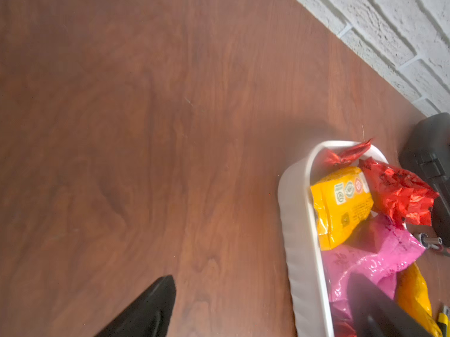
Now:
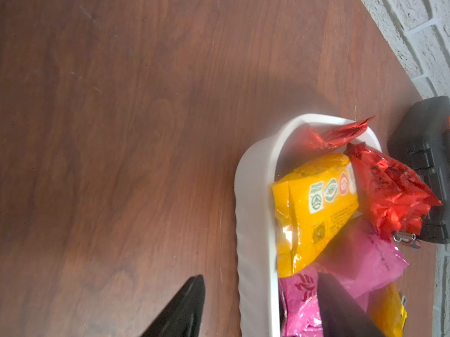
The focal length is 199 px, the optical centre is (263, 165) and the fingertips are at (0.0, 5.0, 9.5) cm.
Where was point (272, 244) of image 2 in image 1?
[313, 228]
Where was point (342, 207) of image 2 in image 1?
[359, 202]
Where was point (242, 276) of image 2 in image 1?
[290, 265]
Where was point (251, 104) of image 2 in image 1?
[283, 140]
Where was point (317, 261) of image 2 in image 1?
[347, 242]
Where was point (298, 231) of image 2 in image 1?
[331, 218]
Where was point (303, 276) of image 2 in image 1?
[338, 254]
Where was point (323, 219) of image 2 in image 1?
[347, 210]
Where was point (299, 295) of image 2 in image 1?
[338, 268]
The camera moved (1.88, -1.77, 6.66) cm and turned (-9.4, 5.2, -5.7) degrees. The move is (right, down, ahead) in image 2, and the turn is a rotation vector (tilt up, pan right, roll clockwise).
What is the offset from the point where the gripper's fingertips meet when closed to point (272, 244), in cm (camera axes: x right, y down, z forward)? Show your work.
In image 1: (313, 228)
Lens distortion: small
Without the rotation = (313, 228) rotated by (9.4, -5.2, 5.7) degrees = (288, 196)
Parallax in y = 196 − 244 = -48 px
Pixels from centre = 196 − 165 = 31 px
Depth = (focal length × move down − pixels from centre × move ahead) / parallax = (199 × (-1.77) − 31 × 6.66) / (-48) = (-352.23 − 206.46) / (-48) = -558.69 / (-48) = 11.6 cm
Right of the camera ≈ 0.5 cm
Down from the camera ≈ 4.3 cm
Offset = (right, down, depth) − fingertips = (0.5, 4.3, 11.6) − (0.0, 5.0, 9.5) = (0.5, -0.7, 2.1) cm
Between the fingers? no
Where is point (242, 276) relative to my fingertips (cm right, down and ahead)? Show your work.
In image 1: (290, 265)
Lens distortion: small
Without the rotation = (290, 265) rotated by (9.4, -5.2, 5.7) degrees = (263, 228)
Parallax in y = 228 − 276 = -48 px
Pixels from centre = 228 − 165 = 63 px
Depth = (focal length × move down − pixels from centre × move ahead) / parallax = (199 × (-1.77) − 63 × 6.66) / (-48) = (-352.23 − 419.58) / (-48) = -771.81 / (-48) = 16.1 cm
Right of the camera ≈ -1.7 cm
Down from the camera ≈ 8.4 cm
Offset = (right, down, depth) − fingertips = (-1.7, 8.4, 16.1) − (0.0, 5.0, 9.5) = (-1.7, 3.4, 6.6) cm
Between the fingers? no
